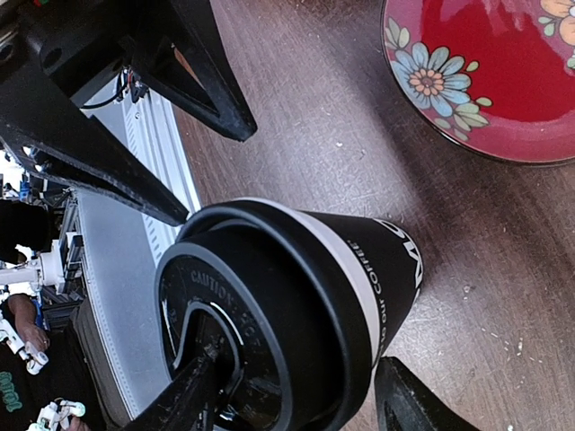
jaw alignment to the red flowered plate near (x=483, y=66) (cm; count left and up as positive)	[-10, 11]
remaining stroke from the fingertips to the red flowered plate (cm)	9
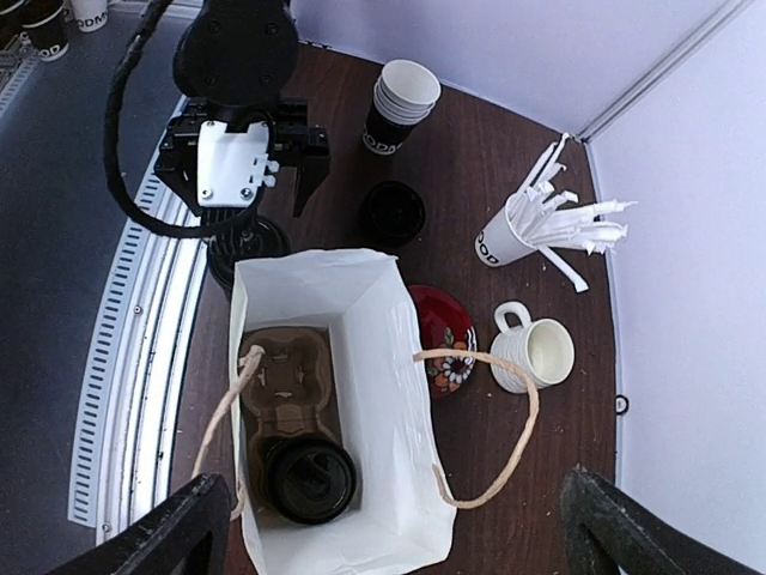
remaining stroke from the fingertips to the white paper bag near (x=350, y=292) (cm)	25
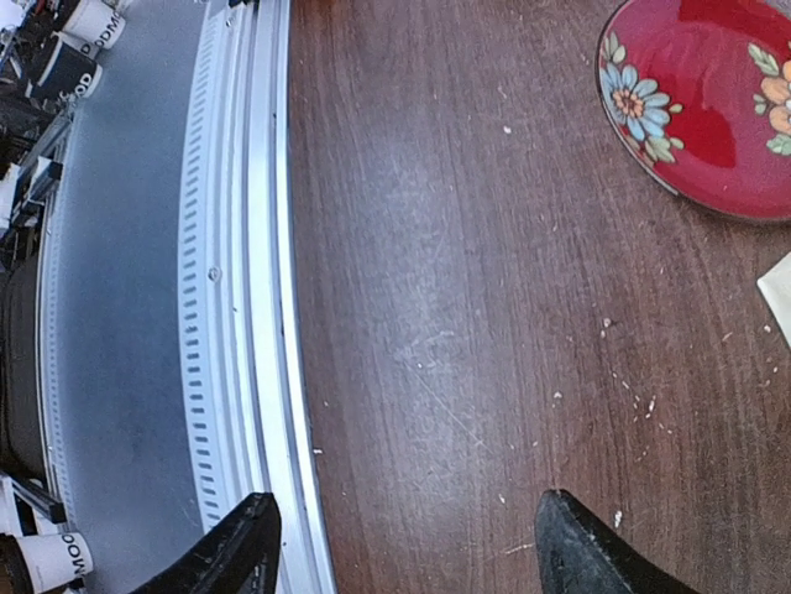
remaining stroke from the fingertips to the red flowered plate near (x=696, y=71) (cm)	15
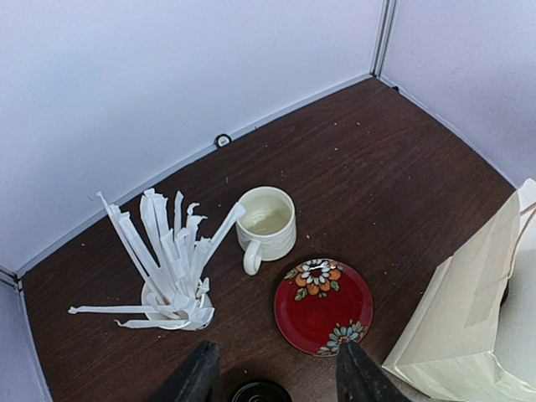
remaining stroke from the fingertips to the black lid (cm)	14
